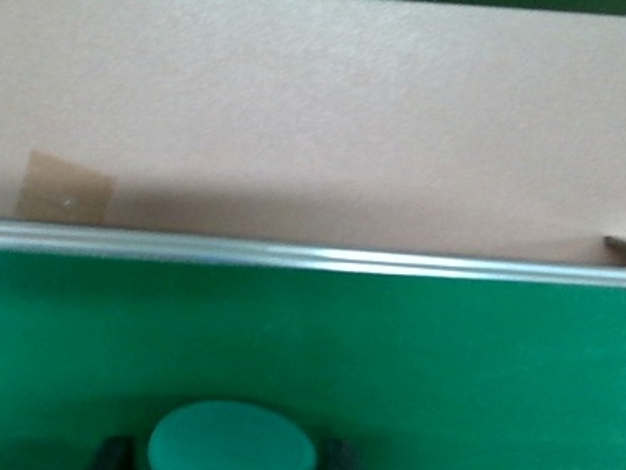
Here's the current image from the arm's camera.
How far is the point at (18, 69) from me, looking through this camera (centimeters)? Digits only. 20.1
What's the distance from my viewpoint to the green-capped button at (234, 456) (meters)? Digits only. 0.133
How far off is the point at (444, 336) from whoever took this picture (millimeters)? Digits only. 158
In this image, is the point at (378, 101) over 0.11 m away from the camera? yes
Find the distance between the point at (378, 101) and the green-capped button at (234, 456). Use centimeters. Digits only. 12.9
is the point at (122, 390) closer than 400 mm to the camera yes
